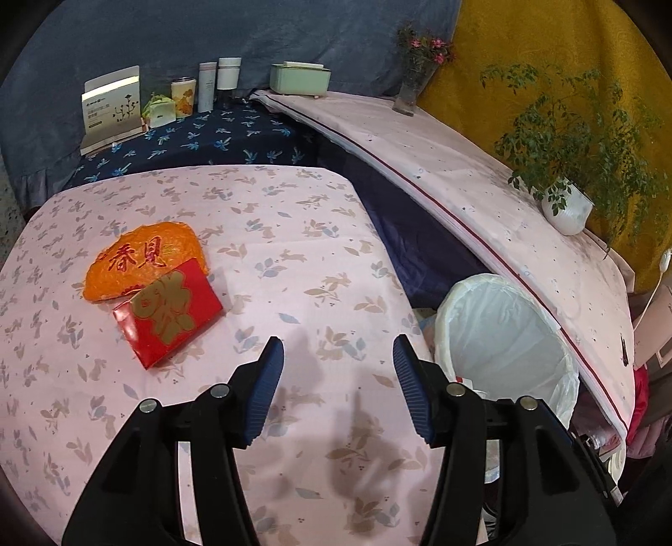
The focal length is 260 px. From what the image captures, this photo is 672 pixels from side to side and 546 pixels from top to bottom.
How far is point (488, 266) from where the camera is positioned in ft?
1.183

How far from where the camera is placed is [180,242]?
0.752ft

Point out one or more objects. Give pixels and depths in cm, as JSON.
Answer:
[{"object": "orange wrapper", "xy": [143, 258], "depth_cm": 20.4}, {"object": "worktop", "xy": [294, 235], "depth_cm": 31.0}, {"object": "trash bin", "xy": [504, 332], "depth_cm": 35.6}, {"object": "red envelope", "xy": [168, 313], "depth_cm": 17.4}]

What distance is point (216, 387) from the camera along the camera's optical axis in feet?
0.249

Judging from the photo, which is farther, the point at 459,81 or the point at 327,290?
the point at 459,81

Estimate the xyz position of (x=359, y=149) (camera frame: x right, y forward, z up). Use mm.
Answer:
(47, 492, 255)

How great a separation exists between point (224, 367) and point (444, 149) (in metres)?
0.754

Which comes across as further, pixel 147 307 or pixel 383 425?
pixel 383 425

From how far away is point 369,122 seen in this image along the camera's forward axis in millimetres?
651

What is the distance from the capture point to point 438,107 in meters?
0.935

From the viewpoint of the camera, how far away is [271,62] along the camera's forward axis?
27.38 inches

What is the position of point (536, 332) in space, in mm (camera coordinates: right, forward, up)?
(313, 309, -94)

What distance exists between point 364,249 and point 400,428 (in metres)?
0.206

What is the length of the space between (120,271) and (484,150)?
3.903ft

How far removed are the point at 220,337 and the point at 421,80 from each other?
3.731ft

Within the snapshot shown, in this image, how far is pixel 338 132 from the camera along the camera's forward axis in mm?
530

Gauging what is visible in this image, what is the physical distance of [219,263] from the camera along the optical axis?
259mm

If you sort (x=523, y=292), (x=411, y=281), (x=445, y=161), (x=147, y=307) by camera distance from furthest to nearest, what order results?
(x=411, y=281) > (x=445, y=161) > (x=523, y=292) > (x=147, y=307)
